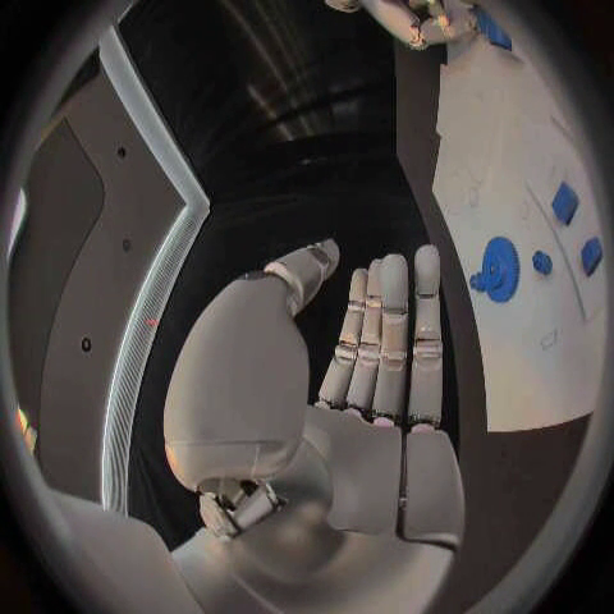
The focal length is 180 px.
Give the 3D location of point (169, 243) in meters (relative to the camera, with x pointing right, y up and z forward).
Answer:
(-1.172, 0.427, 1.137)

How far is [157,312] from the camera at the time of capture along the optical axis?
40.47 inches

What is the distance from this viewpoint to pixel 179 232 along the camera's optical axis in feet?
3.975

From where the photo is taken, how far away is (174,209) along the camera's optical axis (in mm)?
1190

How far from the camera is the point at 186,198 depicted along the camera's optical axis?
127.9 cm

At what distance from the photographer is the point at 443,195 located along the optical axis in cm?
25.6

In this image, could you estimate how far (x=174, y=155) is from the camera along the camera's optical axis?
46.24 inches

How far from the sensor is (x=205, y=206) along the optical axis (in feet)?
4.681

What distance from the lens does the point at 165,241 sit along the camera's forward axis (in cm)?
111.6

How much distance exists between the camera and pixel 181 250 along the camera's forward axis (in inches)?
47.63
